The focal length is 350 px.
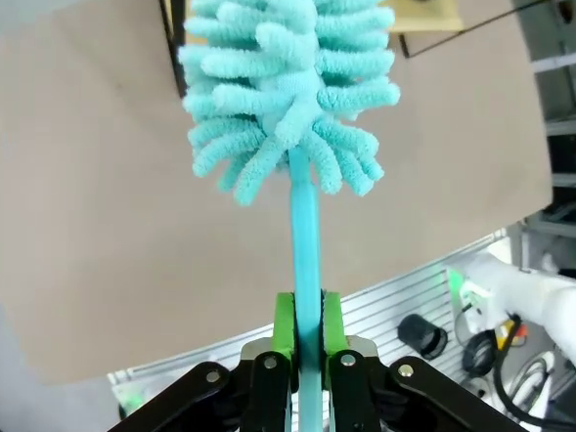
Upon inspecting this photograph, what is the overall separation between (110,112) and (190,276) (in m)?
0.28

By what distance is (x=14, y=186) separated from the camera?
0.44m

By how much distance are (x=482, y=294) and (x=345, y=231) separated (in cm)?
46.0

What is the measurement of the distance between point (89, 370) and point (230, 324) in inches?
10.54

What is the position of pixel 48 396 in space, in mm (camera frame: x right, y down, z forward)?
(-1122, 847, 1240)

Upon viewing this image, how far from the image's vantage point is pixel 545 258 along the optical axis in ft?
6.30

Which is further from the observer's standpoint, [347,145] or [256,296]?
[256,296]

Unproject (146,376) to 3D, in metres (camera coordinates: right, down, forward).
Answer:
(-0.301, 0.342, 0.660)

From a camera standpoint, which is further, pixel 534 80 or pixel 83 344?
pixel 534 80

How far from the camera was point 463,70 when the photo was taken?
0.62 meters

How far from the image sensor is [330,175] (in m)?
0.12

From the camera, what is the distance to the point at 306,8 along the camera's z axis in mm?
101

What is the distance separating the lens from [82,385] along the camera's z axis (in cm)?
127.4

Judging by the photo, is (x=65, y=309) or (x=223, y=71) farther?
(x=65, y=309)

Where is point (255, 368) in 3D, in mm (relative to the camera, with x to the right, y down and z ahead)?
(-10, 47, 103)

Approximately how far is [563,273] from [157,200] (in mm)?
2602

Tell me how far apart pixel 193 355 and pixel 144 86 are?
52.7 cm

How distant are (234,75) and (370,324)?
770 millimetres

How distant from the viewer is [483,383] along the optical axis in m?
0.87

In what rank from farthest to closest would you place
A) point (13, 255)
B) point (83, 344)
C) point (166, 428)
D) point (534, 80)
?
point (534, 80)
point (83, 344)
point (13, 255)
point (166, 428)

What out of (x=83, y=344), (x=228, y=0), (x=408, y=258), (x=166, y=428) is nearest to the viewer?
(x=166, y=428)

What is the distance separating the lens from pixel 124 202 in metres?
0.49

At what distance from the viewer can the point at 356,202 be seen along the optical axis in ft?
1.93
